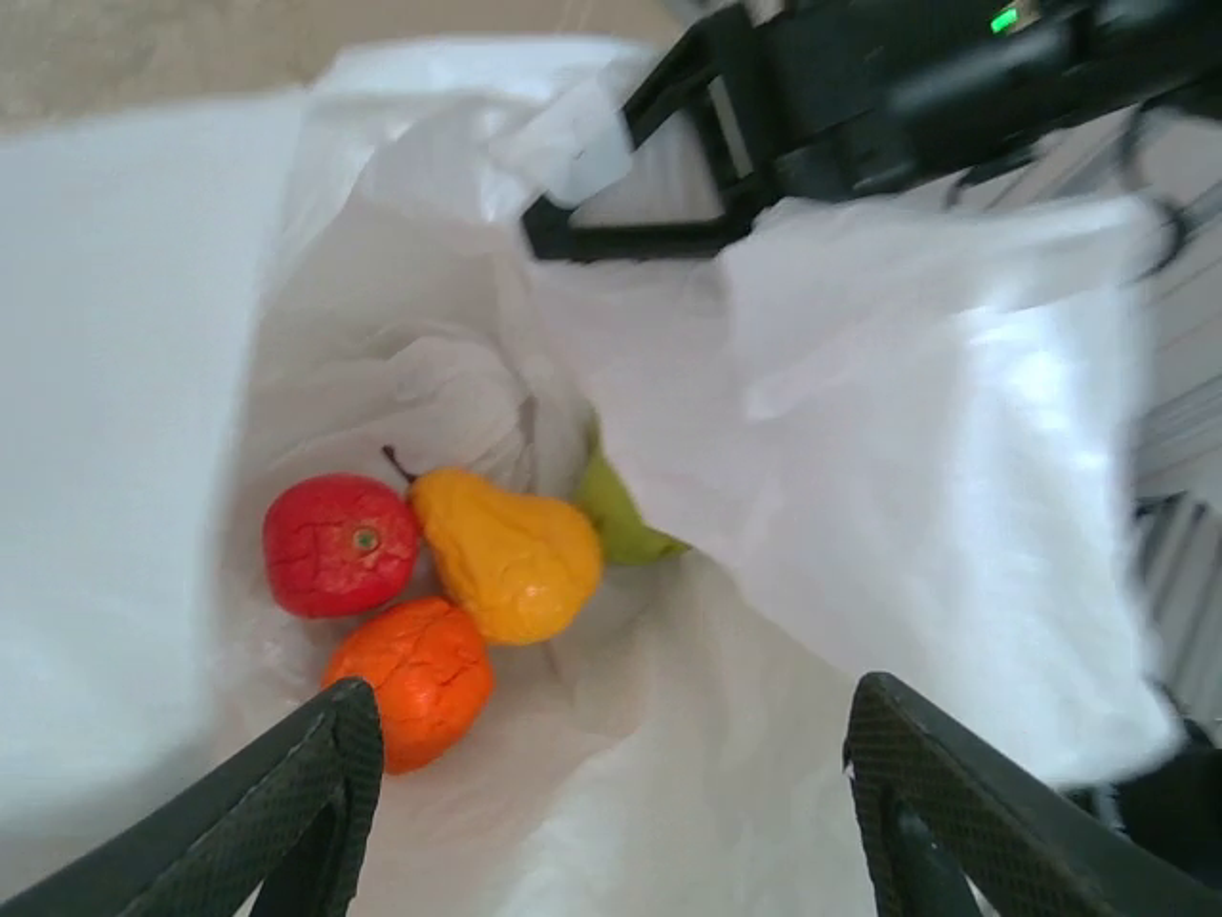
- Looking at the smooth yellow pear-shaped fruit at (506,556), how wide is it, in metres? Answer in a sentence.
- The smooth yellow pear-shaped fruit at (506,556) is roughly 0.067 metres across.
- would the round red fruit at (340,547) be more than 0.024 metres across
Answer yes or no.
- Yes.
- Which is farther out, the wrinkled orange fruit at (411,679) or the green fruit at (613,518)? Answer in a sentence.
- Of the wrinkled orange fruit at (411,679) and the green fruit at (613,518), the camera is farther from the green fruit.
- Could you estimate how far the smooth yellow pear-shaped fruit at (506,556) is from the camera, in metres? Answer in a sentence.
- The smooth yellow pear-shaped fruit at (506,556) has a depth from the camera of 0.297 metres.
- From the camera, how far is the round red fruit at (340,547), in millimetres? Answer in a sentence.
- The estimated depth of the round red fruit at (340,547) from the camera is 272 millimetres.
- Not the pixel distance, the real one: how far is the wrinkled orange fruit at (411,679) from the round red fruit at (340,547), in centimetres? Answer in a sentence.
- The 3D distance between the wrinkled orange fruit at (411,679) and the round red fruit at (340,547) comes to 5.4 centimetres.
